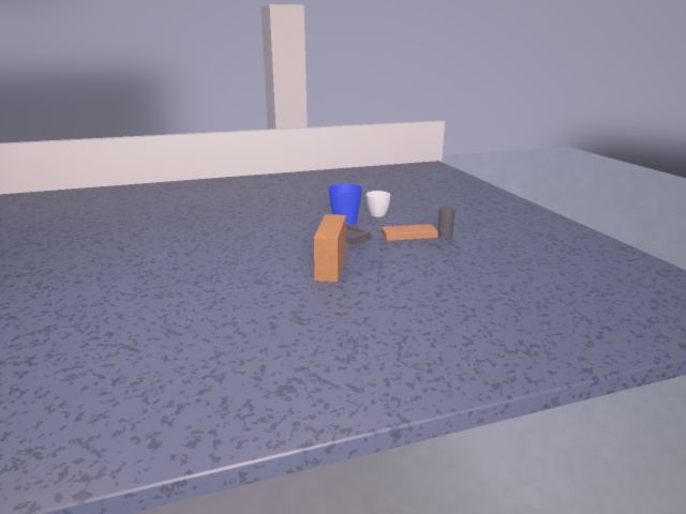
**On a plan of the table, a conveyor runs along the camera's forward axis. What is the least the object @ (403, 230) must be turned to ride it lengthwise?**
81°

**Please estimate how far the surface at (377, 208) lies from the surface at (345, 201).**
0.104 meters

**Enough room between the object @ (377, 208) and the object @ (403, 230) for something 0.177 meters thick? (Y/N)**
N

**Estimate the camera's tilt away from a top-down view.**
67°

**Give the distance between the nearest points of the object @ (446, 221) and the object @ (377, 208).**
0.149 meters

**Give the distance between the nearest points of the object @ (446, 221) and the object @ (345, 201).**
0.176 meters

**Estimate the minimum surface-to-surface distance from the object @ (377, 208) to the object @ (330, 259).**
0.231 meters

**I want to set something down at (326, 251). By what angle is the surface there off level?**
90°

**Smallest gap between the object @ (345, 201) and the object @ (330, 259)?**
0.155 meters

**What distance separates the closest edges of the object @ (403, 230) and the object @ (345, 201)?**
0.079 meters

